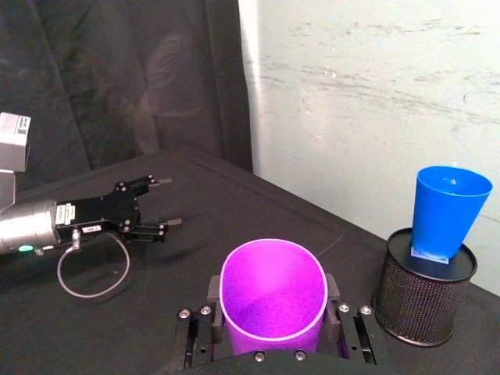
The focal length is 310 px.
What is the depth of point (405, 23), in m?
0.600
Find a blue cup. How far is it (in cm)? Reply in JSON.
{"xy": [451, 194], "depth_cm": 27.0}
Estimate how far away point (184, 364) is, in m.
0.116
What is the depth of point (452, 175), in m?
0.317
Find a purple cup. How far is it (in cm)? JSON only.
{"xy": [273, 280], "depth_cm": 16.9}
